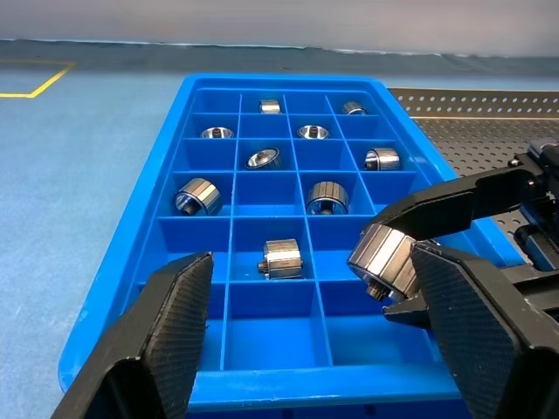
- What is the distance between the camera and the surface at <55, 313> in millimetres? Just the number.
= 213
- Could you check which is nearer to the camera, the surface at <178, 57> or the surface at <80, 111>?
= surface at <80, 111>
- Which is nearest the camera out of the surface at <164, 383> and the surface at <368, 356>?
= surface at <164, 383>
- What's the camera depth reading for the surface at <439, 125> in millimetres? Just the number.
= 429
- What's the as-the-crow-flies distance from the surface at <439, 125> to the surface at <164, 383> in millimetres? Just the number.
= 450
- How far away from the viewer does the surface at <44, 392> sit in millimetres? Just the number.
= 178
